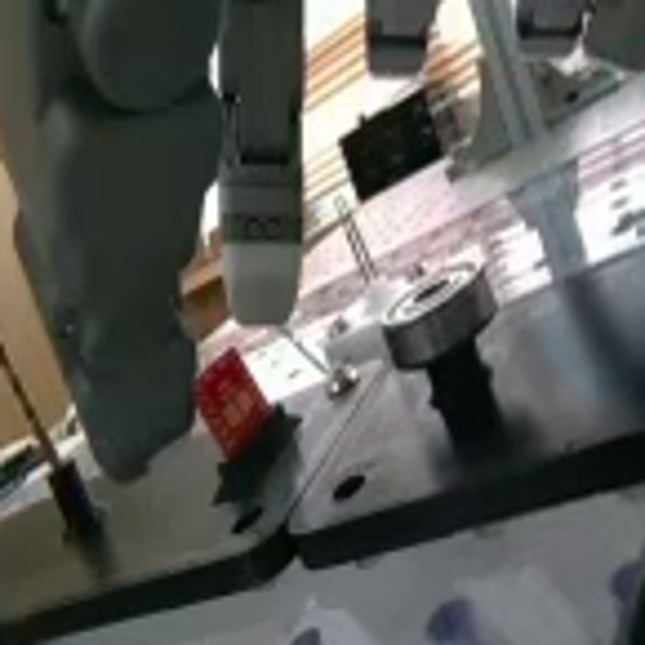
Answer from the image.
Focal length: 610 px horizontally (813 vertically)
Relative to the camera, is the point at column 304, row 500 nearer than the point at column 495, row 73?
yep
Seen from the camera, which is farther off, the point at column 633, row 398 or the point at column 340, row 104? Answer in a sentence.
The farther one is the point at column 340, row 104.
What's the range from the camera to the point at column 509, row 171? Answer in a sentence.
The camera is 38.3 centimetres from the point at column 509, row 171.
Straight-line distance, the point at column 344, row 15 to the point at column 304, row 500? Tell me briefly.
Estimated: 280.8 centimetres.
